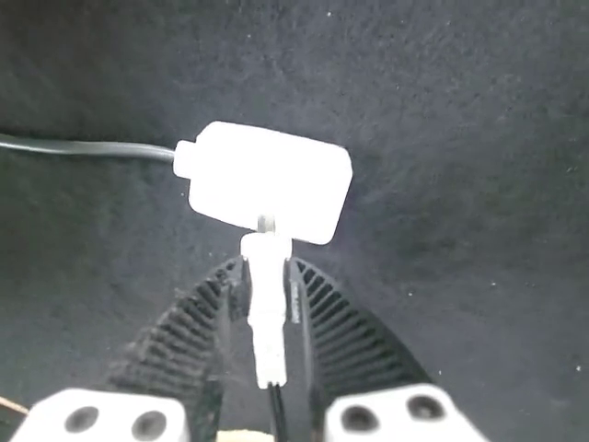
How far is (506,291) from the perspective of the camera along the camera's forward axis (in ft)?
0.531

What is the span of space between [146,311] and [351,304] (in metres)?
0.105

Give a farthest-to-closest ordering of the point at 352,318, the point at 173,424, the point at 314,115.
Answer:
1. the point at 314,115
2. the point at 352,318
3. the point at 173,424

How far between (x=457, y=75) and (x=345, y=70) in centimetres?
3.4

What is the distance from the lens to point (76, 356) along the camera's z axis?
189mm

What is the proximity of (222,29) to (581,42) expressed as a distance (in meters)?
0.106

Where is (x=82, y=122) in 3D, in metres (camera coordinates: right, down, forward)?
(-0.069, -0.031, 0.140)

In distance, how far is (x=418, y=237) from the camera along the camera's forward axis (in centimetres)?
15.3

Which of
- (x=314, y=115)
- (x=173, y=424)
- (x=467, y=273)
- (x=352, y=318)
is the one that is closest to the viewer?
(x=173, y=424)

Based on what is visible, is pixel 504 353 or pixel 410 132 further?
pixel 504 353

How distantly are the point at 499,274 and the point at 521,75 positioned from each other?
0.239 ft

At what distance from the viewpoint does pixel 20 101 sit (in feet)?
0.453

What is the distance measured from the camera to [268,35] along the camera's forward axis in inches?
4.95

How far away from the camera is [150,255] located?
0.163 metres

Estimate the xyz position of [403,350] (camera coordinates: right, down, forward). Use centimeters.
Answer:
(2.4, 2.9, 8.9)

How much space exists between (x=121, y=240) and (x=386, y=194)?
101 mm

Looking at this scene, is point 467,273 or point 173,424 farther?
point 467,273

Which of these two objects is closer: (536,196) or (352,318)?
(352,318)

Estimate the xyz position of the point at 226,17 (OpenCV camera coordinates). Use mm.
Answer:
(-19, -58, 124)

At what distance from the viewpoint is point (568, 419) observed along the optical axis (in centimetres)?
19.1

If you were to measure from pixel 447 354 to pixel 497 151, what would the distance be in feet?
0.291

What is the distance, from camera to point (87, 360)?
0.190 meters

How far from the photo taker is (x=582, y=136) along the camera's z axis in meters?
0.135
